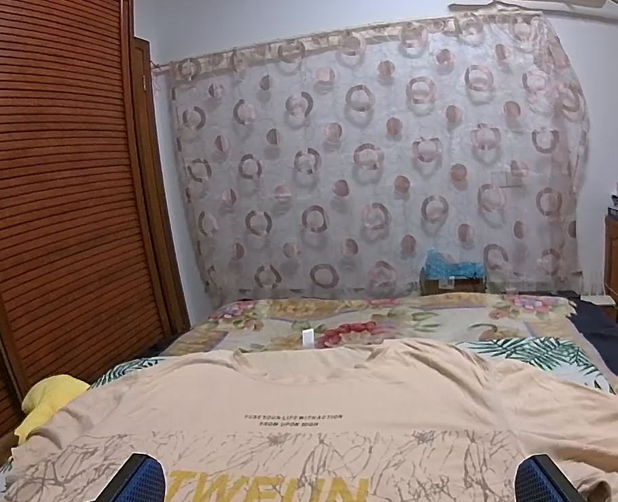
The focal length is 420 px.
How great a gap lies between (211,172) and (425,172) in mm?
1188

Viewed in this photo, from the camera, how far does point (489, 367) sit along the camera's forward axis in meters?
0.448

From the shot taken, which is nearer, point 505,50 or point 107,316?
point 107,316

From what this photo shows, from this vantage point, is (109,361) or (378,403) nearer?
(378,403)

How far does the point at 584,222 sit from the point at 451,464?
211.1cm

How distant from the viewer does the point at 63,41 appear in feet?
3.442

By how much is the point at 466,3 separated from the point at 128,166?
5.973 ft

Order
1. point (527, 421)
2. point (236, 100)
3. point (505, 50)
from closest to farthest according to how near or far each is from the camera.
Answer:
1. point (527, 421)
2. point (505, 50)
3. point (236, 100)

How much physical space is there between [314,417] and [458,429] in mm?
148

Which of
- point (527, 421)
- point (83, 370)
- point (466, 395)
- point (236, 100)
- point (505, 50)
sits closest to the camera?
point (527, 421)

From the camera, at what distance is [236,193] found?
2.387m

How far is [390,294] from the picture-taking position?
2.268 metres

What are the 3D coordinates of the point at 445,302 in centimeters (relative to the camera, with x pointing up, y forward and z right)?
(-18.1, 149.1, 50.1)

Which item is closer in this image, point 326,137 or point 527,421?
point 527,421

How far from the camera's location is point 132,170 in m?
1.422

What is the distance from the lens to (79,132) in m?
1.161

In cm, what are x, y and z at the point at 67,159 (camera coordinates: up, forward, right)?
(30.9, 110.9, -72.2)

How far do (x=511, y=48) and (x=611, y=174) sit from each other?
844 millimetres

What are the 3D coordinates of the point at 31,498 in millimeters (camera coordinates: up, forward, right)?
(-229, 306, -293)

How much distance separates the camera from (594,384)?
0.374 metres

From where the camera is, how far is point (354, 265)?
7.496 feet

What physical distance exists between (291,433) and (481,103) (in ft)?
6.700

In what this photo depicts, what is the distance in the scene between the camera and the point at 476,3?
185.0 cm
